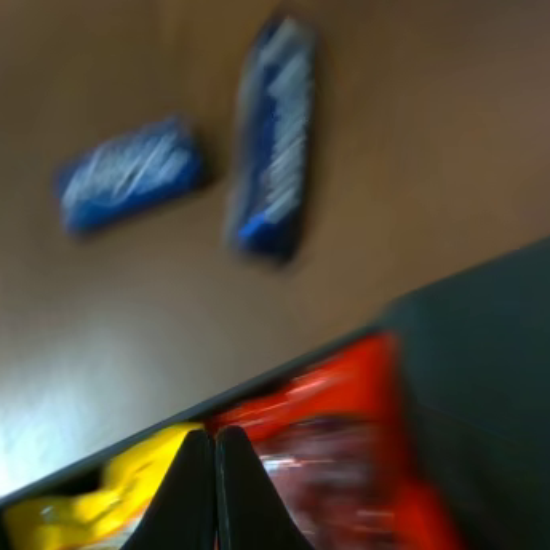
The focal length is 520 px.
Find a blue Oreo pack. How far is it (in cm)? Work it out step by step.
Location: (139, 170)
Edge pixels: (61, 201), (196, 146)
Apparent span = √((196 - 61)² + (201 - 146)²) = 146 px
True span ≈ 8.0 cm
Distance from the camera = focal length · true span / apparent span = 520 · 8.0 / 146 = 28.5 cm
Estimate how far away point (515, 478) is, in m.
0.23
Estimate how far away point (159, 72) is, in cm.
32.5
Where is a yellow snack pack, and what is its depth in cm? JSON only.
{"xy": [69, 531], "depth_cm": 21.2}
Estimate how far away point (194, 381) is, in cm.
27.0
